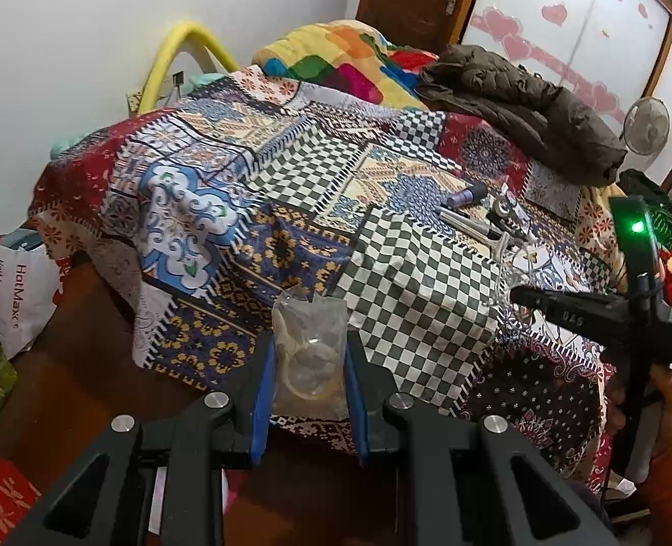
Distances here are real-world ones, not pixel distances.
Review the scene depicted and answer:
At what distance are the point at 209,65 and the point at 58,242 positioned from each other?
122.9 centimetres

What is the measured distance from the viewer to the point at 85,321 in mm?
623

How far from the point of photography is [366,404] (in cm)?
8.6

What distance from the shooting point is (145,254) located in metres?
0.280

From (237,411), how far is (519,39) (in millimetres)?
2447

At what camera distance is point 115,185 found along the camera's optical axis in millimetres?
289

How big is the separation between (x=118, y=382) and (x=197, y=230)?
548 millimetres

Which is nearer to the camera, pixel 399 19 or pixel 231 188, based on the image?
pixel 231 188

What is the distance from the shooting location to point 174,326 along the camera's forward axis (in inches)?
12.13

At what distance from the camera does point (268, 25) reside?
1.353 metres

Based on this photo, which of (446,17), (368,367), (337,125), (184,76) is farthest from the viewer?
(446,17)

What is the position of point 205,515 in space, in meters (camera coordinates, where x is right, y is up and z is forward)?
(-0.024, -0.047, 0.043)

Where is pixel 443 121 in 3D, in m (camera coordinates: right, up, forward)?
(0.232, 0.316, 0.579)

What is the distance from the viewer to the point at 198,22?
3.009 feet

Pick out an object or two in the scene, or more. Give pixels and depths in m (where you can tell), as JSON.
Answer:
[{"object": "cable", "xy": [504, 261]}, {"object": "brown jacket", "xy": [524, 108], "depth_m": 0.525}, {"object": "white bag", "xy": [22, 291]}, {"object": "clear plastic bag", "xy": [310, 358]}, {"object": "bed", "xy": [417, 291], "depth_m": 0.326}, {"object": "colourful blanket", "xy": [335, 57], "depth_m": 0.660}]

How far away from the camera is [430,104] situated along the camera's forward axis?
26.85 inches

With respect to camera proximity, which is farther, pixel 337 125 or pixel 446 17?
pixel 446 17

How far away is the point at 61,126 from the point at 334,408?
44.97 inches
